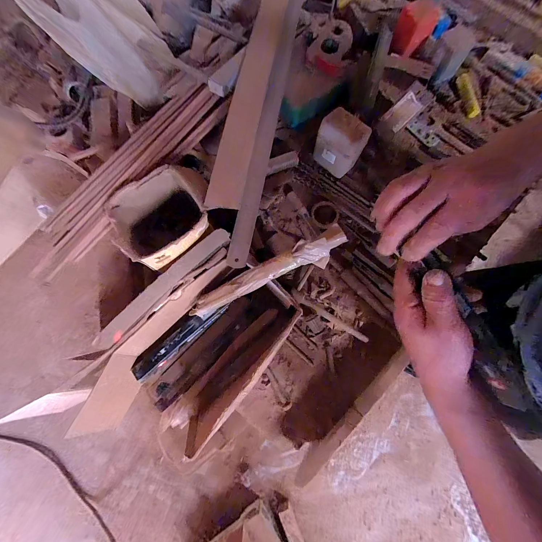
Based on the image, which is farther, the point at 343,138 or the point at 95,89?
the point at 95,89

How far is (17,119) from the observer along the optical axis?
1.667ft

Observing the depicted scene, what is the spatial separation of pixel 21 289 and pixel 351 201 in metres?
1.489

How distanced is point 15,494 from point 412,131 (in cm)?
196.1

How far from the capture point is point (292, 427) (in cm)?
42.9

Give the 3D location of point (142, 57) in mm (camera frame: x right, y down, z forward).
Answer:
(-229, -379, 448)

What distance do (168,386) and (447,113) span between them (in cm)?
77.7

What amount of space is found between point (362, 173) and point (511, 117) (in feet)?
1.137

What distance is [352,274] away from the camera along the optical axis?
47.4 centimetres

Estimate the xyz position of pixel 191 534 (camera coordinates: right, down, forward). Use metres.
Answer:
(-0.321, 1.057, 1.013)

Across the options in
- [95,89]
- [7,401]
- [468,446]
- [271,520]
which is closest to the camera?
[468,446]

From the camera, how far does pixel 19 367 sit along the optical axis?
3.960 ft

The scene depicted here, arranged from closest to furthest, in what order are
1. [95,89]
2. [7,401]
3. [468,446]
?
[468,446]
[95,89]
[7,401]

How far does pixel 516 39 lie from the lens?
0.541m

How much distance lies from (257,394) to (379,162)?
50.6cm

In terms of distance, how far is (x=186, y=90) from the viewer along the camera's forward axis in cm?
42.9

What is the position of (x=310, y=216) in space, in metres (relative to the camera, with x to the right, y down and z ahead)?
(0.079, -0.109, 0.500)

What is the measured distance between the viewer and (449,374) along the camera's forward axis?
0.242m

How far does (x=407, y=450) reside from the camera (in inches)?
42.00

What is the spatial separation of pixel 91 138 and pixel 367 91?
0.581m

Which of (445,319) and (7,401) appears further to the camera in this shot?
(7,401)

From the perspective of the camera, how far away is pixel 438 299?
0.241m

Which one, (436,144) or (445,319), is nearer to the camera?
(445,319)
